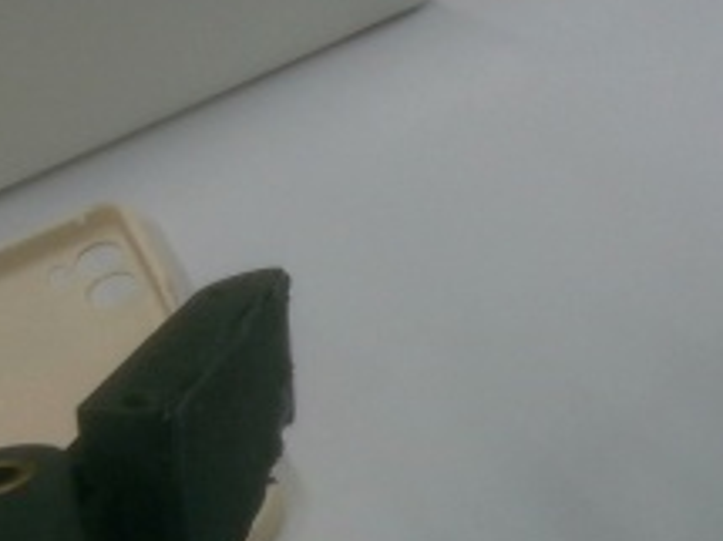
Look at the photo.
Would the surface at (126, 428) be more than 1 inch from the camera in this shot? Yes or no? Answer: yes
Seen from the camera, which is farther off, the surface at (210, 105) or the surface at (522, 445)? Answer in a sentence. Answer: Of the surface at (210, 105) and the surface at (522, 445), the one sitting further away is the surface at (210, 105).
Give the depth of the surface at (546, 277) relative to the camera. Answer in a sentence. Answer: In this image, the depth of the surface at (546, 277) is roughly 9.7 inches.
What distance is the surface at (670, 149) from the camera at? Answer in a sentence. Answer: The camera is separated from the surface at (670, 149) by 11.0 inches.
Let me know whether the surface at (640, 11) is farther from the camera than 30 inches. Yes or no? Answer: no
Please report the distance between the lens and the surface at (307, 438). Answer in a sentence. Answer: Relative to the camera, the surface at (307, 438) sits at a depth of 8.7 inches.
